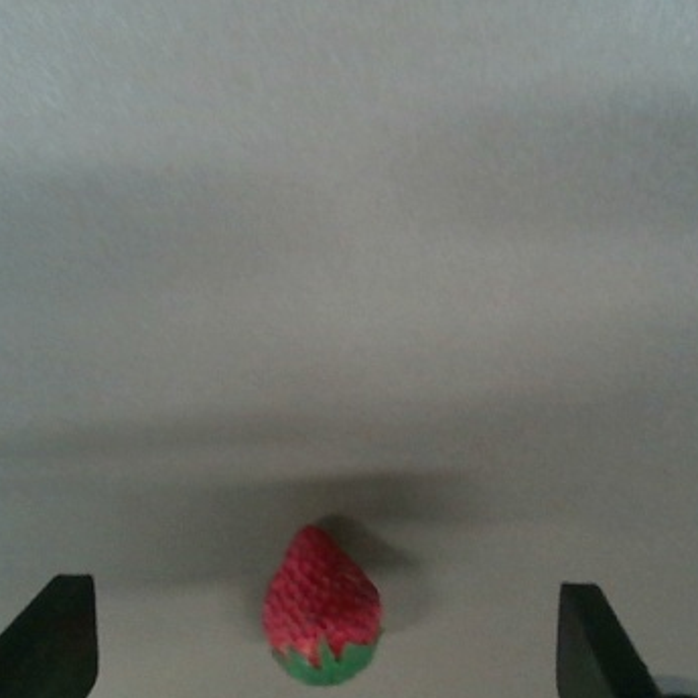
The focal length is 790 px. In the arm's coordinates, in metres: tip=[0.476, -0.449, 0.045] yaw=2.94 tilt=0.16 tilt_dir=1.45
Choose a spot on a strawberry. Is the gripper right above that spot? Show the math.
Strawberry: at (319, 605)
Spot straight below the gripper: (337, 510)
Offset right in the picture ≈ -0.004 m
Offset up in the picture ≈ -0.016 m
Picture right, in the arm's axes = (cos(yaw), sin(yaw)) = (cos(2.94), sin(2.94)) = (-0.980, 0.200)
Picture up, in the arm's axes = (-sin(yaw), cos(yaw)) = (-0.200, -0.980)
Move = offset right × picture right + offset up × picture up = -0.004 × (-0.980, 0.200) + (-0.016) × (-0.200, -0.980) = (0.007, 0.015) m
Goal = tip + move = (0.476, -0.449) + (0.007, 0.015) = (0.483, -0.434) m
Distance to move = √(0.007² + 0.015²) = 0.017 m
Lined up (within 0.02 m)? 0.017 < 0.02, so yes
